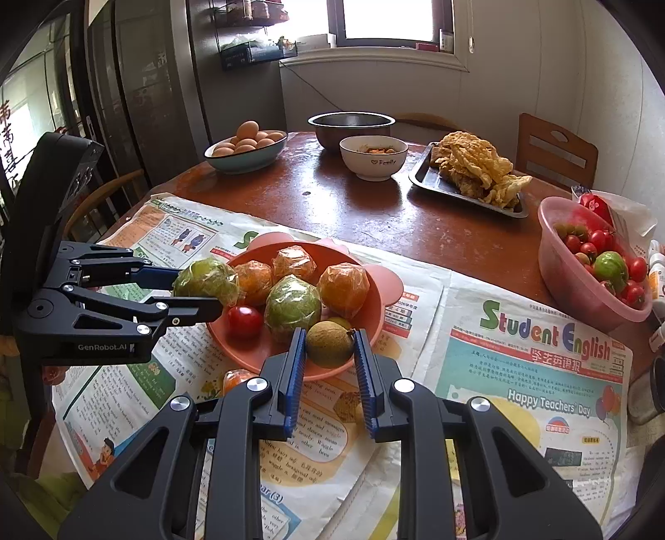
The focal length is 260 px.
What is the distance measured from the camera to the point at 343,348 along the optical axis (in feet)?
0.356

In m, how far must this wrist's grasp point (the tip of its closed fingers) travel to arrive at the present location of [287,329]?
0.056

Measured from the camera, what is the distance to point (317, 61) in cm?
91.9

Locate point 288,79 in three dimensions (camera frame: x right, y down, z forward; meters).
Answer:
(-0.209, -0.986, 1.007)

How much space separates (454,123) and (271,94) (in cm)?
87.8

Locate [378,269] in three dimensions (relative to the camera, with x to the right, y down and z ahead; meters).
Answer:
(0.043, -0.004, 0.224)

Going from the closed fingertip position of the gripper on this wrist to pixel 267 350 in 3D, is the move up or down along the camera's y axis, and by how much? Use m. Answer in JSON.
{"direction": "down", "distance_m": 0.026}

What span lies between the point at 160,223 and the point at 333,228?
0.980 ft

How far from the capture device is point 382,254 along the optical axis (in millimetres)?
272

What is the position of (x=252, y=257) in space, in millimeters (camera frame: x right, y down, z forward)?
(-77, -17, 249)

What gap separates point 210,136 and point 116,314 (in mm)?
927

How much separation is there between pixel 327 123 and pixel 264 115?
0.681 metres

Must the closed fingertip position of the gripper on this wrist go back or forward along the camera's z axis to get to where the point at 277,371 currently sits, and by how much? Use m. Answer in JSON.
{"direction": "back", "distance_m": 0.043}

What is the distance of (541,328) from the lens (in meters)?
0.178

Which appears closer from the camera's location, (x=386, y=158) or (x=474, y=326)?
(x=474, y=326)

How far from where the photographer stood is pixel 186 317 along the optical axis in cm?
13.9

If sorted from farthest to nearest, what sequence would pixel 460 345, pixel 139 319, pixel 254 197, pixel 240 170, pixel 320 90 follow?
pixel 320 90
pixel 240 170
pixel 254 197
pixel 460 345
pixel 139 319

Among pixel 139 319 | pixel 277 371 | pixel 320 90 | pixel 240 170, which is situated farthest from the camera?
pixel 320 90

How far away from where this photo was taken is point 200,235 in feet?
1.050

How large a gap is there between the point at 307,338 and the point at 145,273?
140 mm

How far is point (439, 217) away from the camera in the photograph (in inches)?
12.72

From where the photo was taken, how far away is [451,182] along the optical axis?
0.391 m

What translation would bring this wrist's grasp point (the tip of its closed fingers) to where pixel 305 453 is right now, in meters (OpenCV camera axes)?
(-0.017, 0.084, 0.012)

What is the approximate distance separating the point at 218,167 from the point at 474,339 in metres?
0.510

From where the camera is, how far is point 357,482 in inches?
4.94

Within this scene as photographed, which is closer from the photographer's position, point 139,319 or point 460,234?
point 139,319

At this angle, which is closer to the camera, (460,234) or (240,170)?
(460,234)
